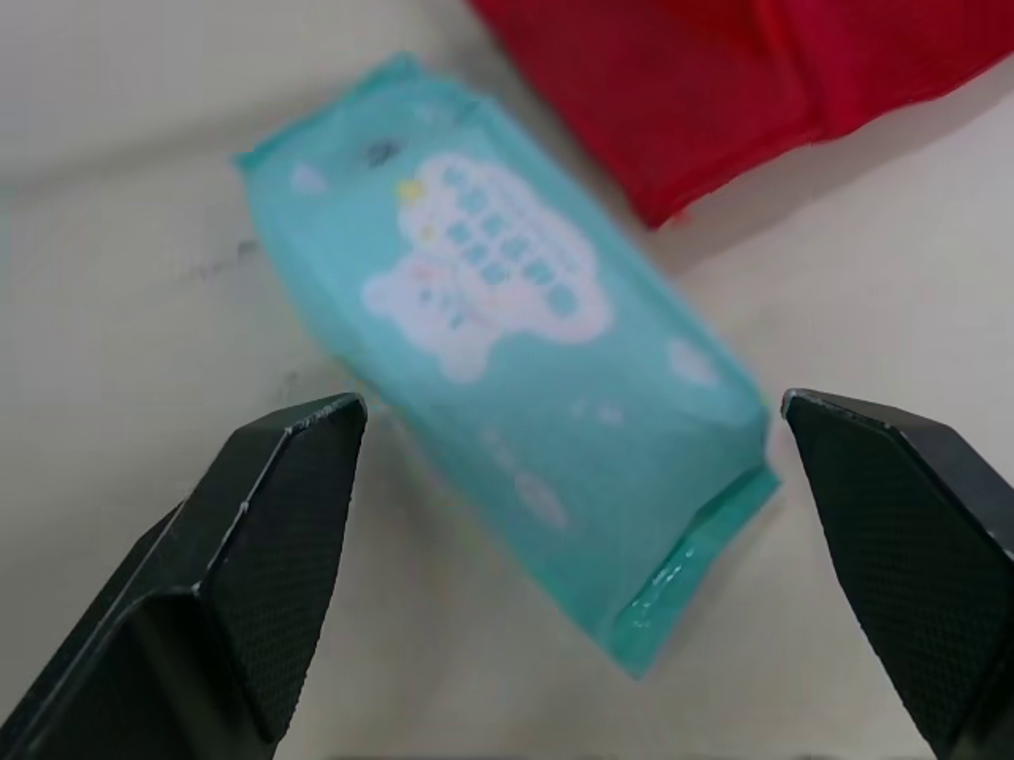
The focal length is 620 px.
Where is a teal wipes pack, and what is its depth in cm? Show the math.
Position in the image: (507, 317)
Opposite edges: (317, 113), (716, 558)
Size in the image = sqrt((716 - 317)^2 + (558 - 113)^2) = 598 px
Actual size: about 10.3 cm
Distance from the camera = focal length * actual size / size in the image = 620 * 10.3 / 598 = 10.7 cm
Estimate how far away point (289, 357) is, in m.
0.109
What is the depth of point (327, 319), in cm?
10.2
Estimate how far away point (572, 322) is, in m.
0.100
